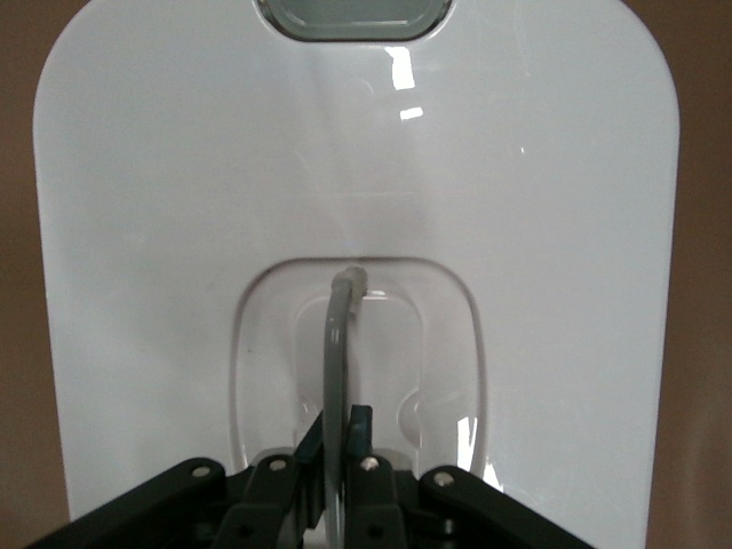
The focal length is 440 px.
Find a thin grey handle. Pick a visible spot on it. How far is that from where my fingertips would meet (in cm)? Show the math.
Where the fingertips would meet: at (341, 446), depth ≈ 16.4 cm
Thin grey handle: at (340, 344), depth ≈ 14.0 cm
Forward = object depth - fingertip depth = 14.0 - 16.4 = -2.4 cm
Right of the fingertips ≈ 0.1 cm
Down from the fingertips ≈ -4.2 cm
Straight-line distance = √(forward² + right² + down²) = √((-2.4)² + 0.1² + (-4.2)²) = 4.8 cm
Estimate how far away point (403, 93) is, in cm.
14.9
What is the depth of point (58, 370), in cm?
15.7
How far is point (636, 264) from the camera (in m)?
0.161
